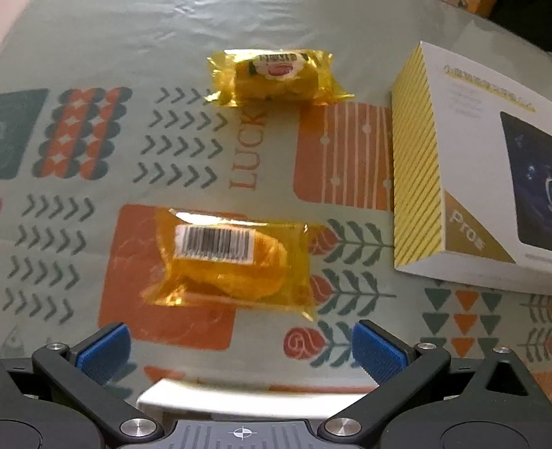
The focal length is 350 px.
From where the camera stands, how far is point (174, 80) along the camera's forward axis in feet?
0.936

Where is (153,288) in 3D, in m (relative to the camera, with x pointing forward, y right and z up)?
(0.219, -0.082, -0.043)

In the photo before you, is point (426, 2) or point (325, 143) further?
point (426, 2)

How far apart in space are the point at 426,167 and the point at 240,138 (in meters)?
0.147

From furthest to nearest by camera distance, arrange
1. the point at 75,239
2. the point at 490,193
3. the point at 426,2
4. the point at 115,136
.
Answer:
the point at 426,2 → the point at 115,136 → the point at 75,239 → the point at 490,193

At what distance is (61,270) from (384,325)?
25.5 cm

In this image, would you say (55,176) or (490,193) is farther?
(55,176)

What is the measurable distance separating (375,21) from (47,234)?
0.399 meters

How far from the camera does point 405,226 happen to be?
24.5cm

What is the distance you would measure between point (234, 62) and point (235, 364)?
9.23 inches

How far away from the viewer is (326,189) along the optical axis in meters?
0.271

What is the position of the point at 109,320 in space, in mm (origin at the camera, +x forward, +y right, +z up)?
(226, -122, -70)

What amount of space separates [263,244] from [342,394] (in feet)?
0.413

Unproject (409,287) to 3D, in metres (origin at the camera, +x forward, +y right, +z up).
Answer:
(0.258, 0.107, -0.048)

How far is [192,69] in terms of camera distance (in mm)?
291

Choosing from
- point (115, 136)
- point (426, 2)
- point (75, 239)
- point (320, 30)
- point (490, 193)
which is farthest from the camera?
point (426, 2)

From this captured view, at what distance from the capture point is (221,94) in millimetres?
256

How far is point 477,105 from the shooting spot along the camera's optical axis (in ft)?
0.748

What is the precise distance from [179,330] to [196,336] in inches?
0.51

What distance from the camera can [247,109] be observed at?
28.4 cm

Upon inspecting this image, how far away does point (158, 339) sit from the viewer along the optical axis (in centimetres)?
22.7

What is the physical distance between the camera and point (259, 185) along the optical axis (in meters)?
0.266
